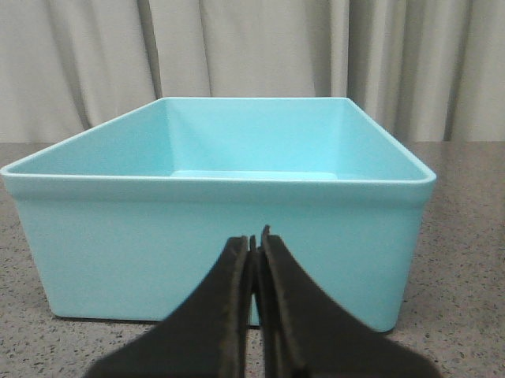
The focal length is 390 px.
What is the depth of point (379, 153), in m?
0.291
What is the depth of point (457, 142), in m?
0.661
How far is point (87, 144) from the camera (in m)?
0.313
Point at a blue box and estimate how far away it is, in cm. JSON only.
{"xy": [132, 205], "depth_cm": 21.1}
